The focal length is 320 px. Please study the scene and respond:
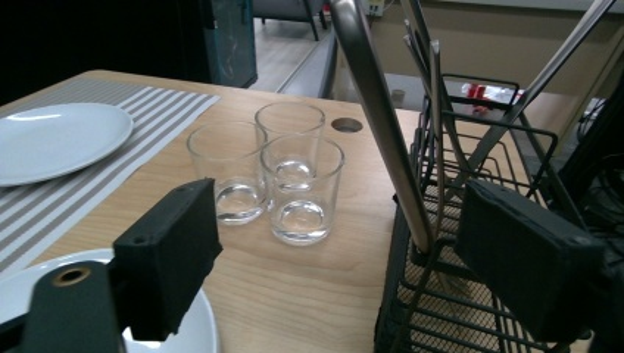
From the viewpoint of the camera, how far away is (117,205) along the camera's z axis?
1.124 feet

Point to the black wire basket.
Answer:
(471, 309)

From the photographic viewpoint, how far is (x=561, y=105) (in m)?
1.622

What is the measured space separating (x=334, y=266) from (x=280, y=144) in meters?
0.124

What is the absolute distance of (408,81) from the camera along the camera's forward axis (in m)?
2.391

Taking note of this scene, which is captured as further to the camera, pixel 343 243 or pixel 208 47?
pixel 208 47

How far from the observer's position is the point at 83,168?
1.287ft

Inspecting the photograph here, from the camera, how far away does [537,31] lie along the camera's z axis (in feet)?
4.545

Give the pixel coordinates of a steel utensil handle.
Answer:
(378, 125)

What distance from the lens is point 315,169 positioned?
13.26 inches

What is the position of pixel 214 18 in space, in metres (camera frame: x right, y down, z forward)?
(-0.454, -0.742, 1.493)

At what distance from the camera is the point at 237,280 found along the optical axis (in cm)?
27.5

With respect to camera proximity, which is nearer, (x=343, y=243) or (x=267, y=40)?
(x=343, y=243)

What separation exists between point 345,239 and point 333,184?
71 mm

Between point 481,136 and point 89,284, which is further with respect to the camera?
point 481,136

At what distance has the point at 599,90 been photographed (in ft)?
4.806

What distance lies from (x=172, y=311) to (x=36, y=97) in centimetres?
66.7

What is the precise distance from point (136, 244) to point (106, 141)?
44.3 cm

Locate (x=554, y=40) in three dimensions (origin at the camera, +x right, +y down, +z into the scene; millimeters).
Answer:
(1068, -597, 1393)
